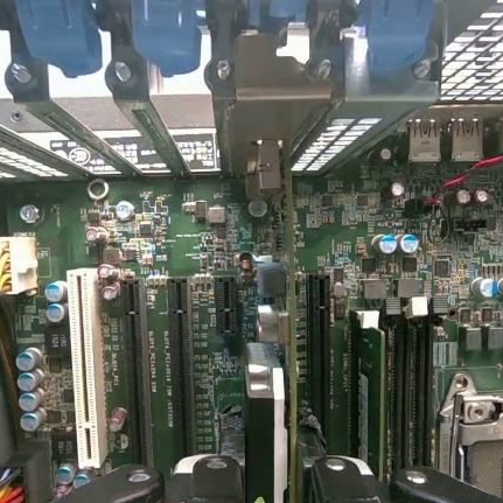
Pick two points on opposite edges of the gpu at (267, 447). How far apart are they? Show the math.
True span ~ 1.3 cm
Opposite edges: (245, 447), (287, 447)
Apparent span = 287 - 245 = 42 px
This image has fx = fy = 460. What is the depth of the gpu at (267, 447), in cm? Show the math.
Depth = focal length * true span / apparent span = 460 * 1.3 / 42 = 14.2 cm
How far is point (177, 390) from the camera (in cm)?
20.8
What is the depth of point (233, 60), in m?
0.09
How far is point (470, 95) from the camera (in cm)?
16.0
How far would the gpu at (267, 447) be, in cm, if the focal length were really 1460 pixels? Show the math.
Depth = focal length * true span / apparent span = 1460 * 1.3 / 42 = 45.2 cm
